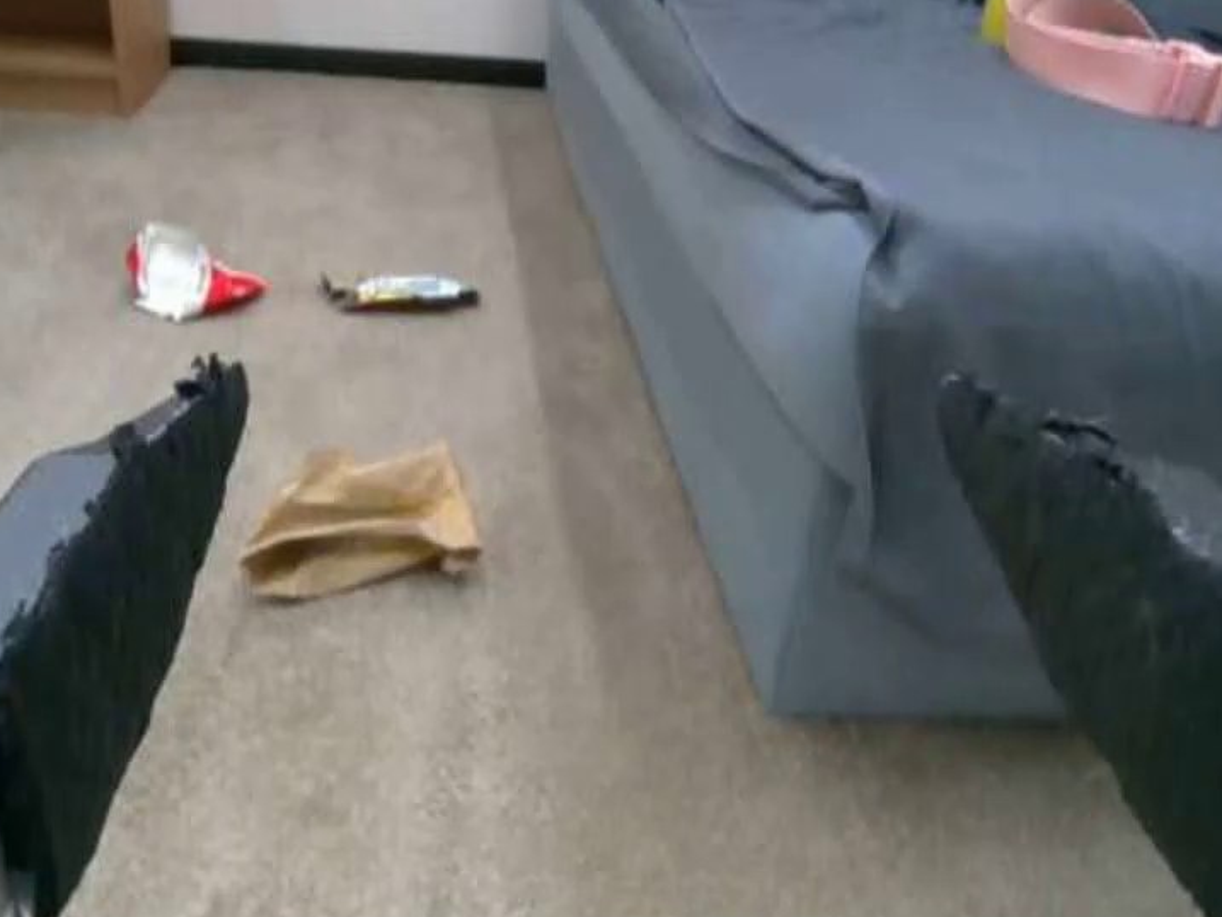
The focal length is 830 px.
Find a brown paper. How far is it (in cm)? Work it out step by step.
Pixel: (345, 527)
Edge pixels: (252, 536), (465, 497)
Size in the image = sqrt((465 - 252)^2 + (536 - 497)^2) = 217 px
Actual size: about 17.1 cm
Depth = focal length * actual size / size in the image = 830 * 17.1 / 217 = 65.4 cm
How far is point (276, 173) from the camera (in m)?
1.368
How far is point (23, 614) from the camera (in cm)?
6.6
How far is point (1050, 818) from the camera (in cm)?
58.5
